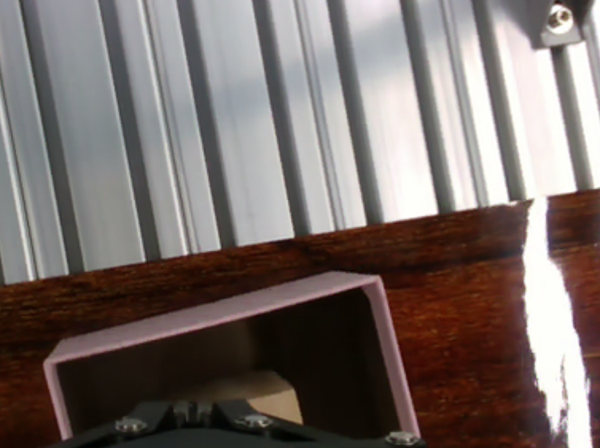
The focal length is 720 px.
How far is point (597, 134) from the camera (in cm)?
40.4
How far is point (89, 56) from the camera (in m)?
0.376
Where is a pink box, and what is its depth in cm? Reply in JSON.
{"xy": [307, 329], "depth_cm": 37.7}
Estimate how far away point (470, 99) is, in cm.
39.8
